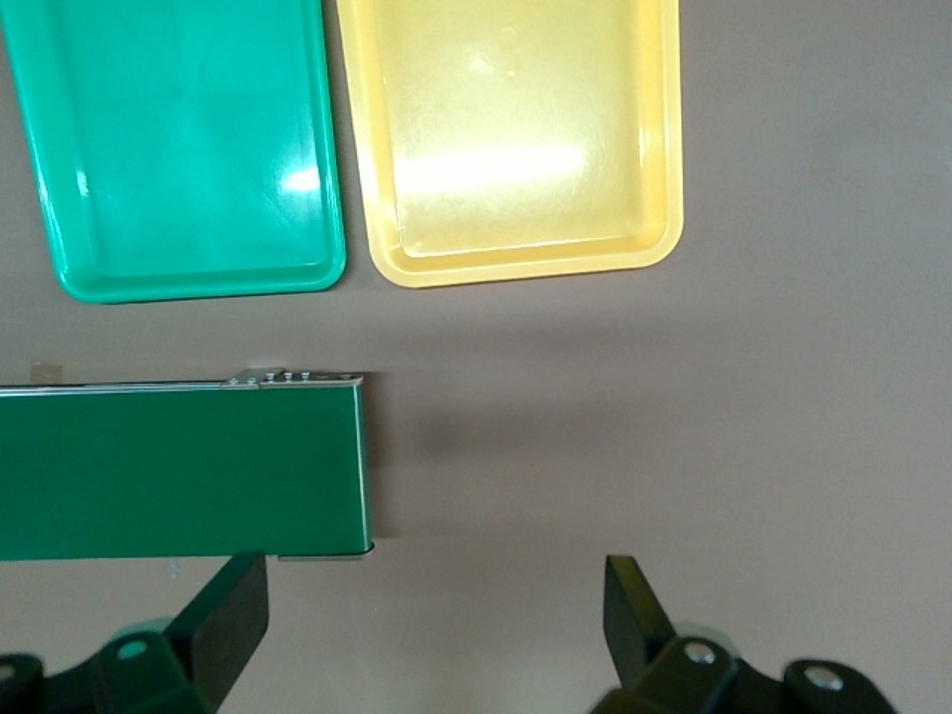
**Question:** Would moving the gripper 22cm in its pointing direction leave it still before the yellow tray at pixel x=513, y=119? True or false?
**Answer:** true

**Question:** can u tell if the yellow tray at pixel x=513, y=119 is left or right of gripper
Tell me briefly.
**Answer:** The yellow tray at pixel x=513, y=119? right.

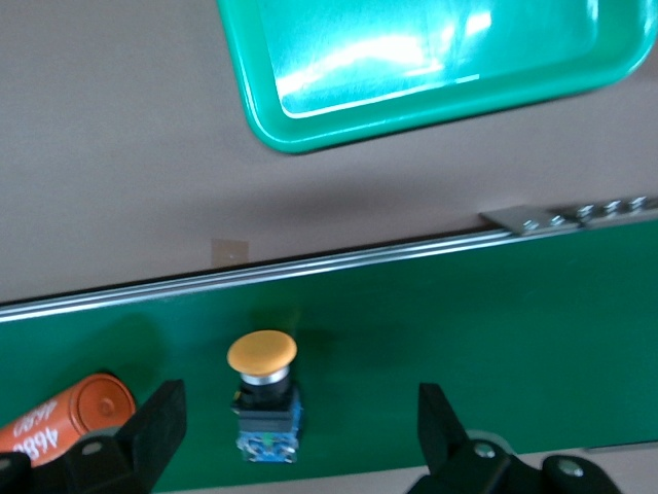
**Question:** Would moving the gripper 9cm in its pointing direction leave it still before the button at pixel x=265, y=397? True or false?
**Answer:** false

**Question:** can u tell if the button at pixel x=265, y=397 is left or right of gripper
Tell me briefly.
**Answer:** The button at pixel x=265, y=397? left.

